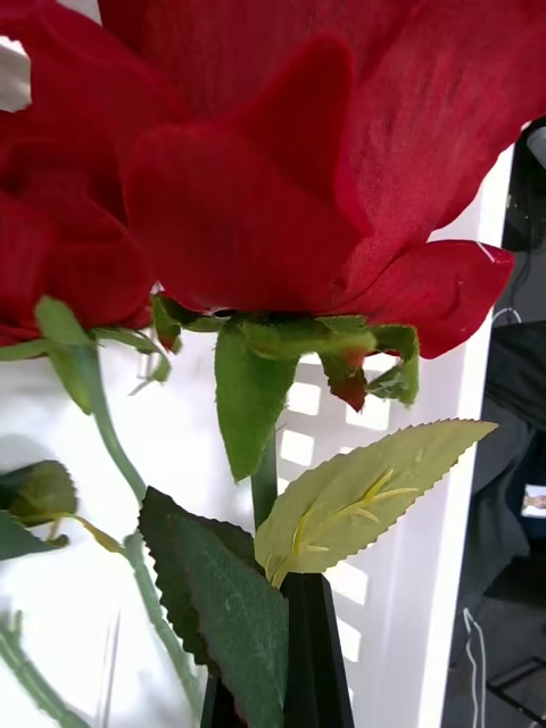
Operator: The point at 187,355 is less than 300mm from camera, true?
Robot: yes
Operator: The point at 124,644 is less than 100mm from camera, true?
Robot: no
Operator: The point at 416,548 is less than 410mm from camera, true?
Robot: yes
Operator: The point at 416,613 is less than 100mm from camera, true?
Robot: no
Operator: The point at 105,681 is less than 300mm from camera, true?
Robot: yes
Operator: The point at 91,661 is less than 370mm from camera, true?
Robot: yes
